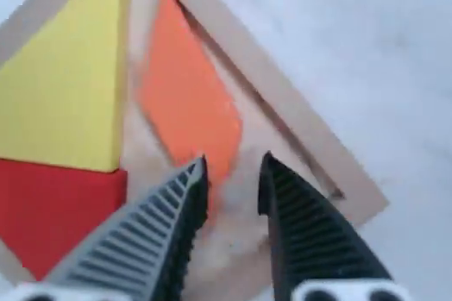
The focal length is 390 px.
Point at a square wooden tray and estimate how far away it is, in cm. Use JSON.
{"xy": [247, 53], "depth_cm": 12.4}
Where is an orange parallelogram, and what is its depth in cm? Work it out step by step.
Pixel: (187, 97)
Edges: (146, 115), (218, 72)
Size in the image = √((218 - 146)² + (115 - 72)²) = 84 px
Physical size ≈ 2.7 cm
Depth = focal length × physical size / size in the image = 390 × 2.7 / 84 = 12.5 cm
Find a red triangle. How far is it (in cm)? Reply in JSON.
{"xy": [32, 210], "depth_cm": 13.3}
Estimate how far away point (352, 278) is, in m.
0.078
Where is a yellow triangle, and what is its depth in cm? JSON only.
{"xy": [58, 93], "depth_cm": 12.9}
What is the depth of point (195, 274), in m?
0.135
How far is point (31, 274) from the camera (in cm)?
14.2
